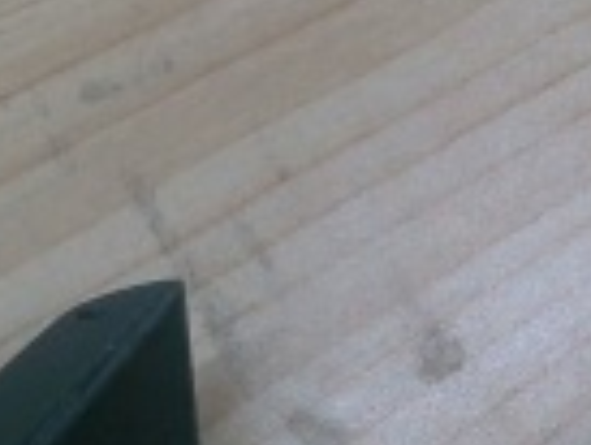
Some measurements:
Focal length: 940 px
How far into the scene is the surface at column 79, row 356, counting from the camera (cm)? Reply in plain English.

Approximately 8.1 centimeters.

distance the surface at column 101, row 270 and the surface at column 79, row 356
[cm] Reply in plain English.

Roughly 4.4 centimeters.

does the surface at column 580, row 62 sit further than 6 centimeters away from the lens
Reply YES or NO.

YES.

Give me the range from the camera to the surface at column 15, row 347. [cm] Reply in plain English.

That's 12.1 centimeters.

